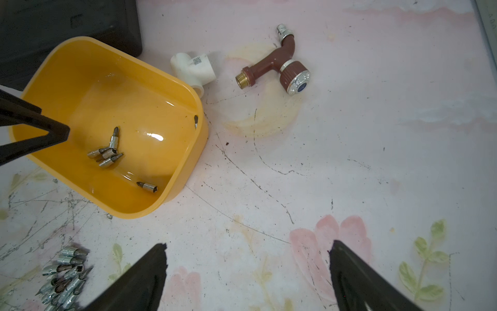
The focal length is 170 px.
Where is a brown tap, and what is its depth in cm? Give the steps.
Pixel: (295, 75)
Edges: (264, 58), (302, 89)
Apparent span = √((302 − 264)² + (89 − 58)²) = 49 px
True span ≈ 7.2 cm
Depth = focal length × true span / apparent span = 170 × 7.2 / 49 = 25.0 cm
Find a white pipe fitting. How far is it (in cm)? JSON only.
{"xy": [192, 70], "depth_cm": 25.0}
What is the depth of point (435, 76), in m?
0.257
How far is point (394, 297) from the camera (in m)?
0.060
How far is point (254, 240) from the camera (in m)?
0.237
